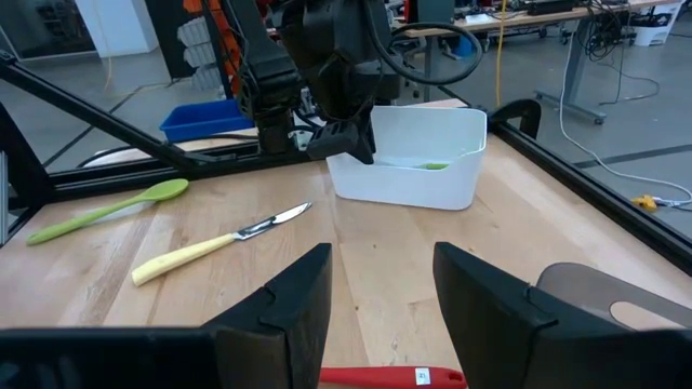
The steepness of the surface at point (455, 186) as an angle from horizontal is 84 degrees.
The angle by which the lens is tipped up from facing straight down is 58 degrees.
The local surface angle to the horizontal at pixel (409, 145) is 82 degrees.
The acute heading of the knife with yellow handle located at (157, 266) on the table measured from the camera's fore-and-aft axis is 65 degrees.
